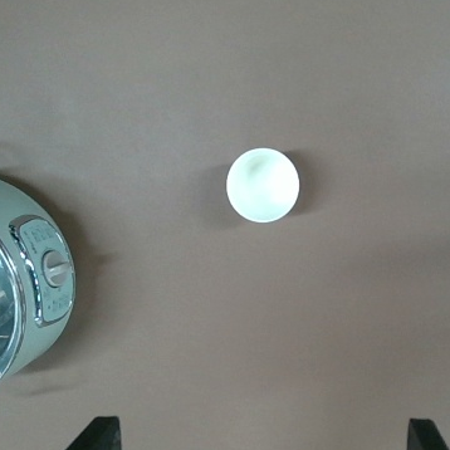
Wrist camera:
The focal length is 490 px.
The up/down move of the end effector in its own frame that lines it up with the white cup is 120mm up.
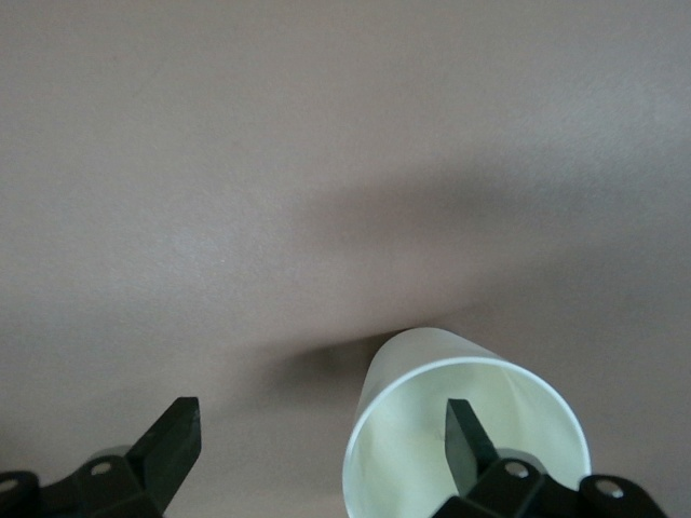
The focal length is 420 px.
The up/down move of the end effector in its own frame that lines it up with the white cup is 28mm down.
